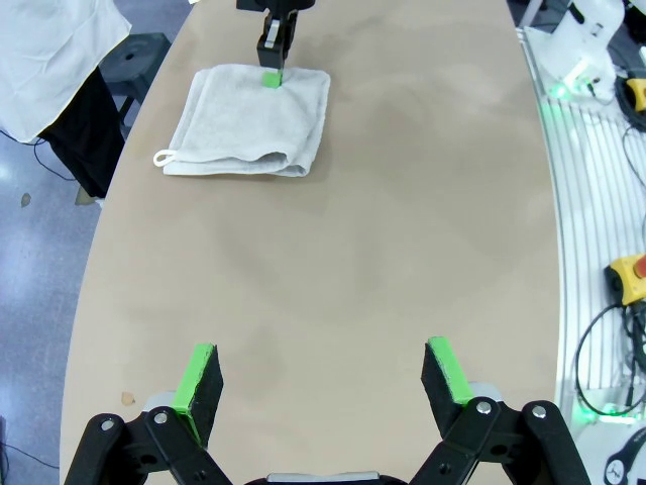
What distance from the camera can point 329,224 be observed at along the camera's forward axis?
0.416m

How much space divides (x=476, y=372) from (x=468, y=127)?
315 millimetres

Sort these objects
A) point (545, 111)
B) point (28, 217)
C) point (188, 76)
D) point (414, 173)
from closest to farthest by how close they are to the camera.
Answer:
1. point (414, 173)
2. point (188, 76)
3. point (545, 111)
4. point (28, 217)

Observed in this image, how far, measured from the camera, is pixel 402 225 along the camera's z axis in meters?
0.414

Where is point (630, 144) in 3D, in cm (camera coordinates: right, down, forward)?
(72.0, -24.3, 61.3)

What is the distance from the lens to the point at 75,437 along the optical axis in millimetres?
343

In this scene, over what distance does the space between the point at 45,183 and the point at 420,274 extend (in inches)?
74.83

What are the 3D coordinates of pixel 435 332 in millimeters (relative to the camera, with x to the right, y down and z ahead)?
(123, 91, 377)

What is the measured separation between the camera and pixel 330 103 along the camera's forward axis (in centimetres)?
46.8

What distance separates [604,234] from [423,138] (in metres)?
0.432

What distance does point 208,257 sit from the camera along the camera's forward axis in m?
0.408

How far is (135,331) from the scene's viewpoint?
38.3 cm

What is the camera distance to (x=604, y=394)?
1.507 feet

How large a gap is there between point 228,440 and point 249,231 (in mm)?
235

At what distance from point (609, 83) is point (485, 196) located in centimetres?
58.6

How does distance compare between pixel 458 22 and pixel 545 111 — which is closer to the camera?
pixel 458 22

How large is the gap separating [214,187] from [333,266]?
176mm

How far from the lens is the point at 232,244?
41.2 centimetres

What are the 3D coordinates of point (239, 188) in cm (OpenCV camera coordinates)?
(-10.0, -7.3, 43.2)

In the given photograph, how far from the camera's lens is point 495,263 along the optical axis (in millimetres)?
398

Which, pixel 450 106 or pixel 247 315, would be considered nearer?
pixel 247 315

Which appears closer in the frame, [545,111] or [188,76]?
[188,76]

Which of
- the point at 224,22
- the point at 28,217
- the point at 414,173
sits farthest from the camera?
the point at 28,217
